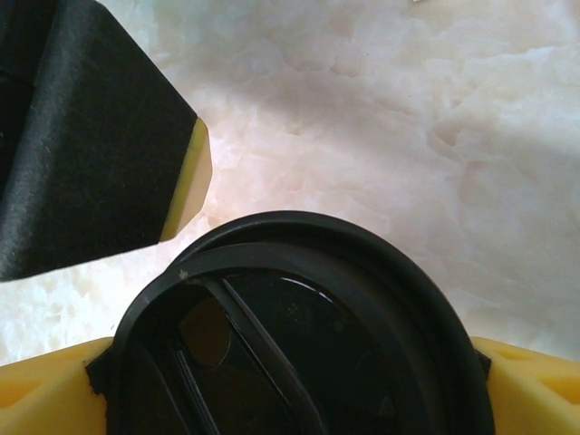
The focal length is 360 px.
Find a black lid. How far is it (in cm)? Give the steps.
Position in the image: (298, 334)
Edges: (121, 322), (461, 324)
Size in the image = √((461 − 121)² + (324 − 322)²) = 340 px
Actual size ≈ 7.2 cm
Distance = focal length × actual size / size in the image = 360 × 7.2 / 340 = 7.6 cm
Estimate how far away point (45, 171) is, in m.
0.068
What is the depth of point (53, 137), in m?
0.068
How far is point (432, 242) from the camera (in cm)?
17.5
